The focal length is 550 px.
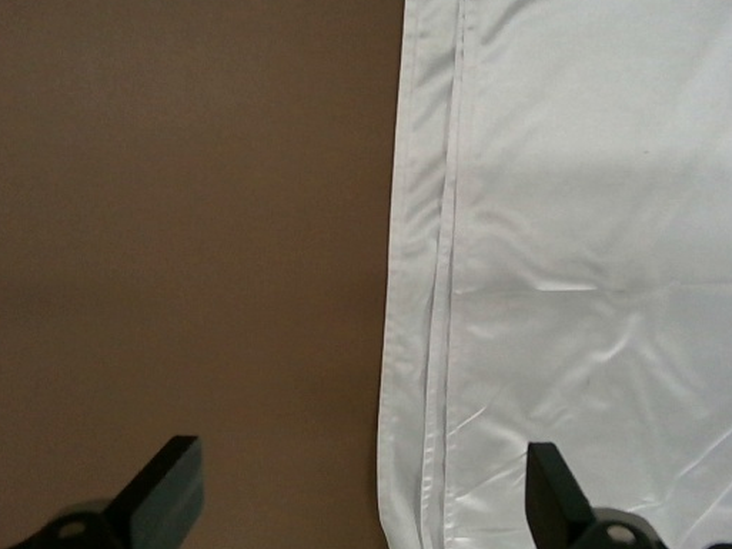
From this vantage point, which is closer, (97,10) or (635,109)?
(97,10)

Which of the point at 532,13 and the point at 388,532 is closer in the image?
the point at 532,13

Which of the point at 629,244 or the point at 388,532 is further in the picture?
the point at 388,532

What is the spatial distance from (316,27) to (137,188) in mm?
188

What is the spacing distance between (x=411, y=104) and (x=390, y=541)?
409 mm

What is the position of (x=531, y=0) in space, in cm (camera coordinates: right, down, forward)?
(12.8, -21.2, 41.2)

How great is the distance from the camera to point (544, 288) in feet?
1.567

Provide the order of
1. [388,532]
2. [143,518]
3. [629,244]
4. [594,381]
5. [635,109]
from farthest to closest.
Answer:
[388,532], [594,381], [629,244], [635,109], [143,518]

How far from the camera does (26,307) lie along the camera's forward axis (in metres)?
0.469

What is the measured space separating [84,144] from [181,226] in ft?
0.307

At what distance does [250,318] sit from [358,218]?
0.413ft

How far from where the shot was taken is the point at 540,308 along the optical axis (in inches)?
19.00

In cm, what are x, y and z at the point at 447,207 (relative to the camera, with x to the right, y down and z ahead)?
(6.8, -5.6, 45.4)

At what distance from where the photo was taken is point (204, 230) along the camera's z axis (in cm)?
45.6

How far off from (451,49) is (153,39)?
0.225m

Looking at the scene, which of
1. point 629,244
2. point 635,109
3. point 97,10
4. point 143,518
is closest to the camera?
point 143,518

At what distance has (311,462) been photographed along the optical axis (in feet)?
1.702

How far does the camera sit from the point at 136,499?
0.400 ft

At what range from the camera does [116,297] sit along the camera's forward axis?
469 millimetres

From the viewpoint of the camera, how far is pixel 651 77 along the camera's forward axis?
1.415ft

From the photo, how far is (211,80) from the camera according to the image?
0.425 metres

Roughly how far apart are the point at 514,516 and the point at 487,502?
34 millimetres

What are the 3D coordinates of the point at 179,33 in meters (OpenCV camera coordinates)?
(-0.139, -0.180, 0.415)
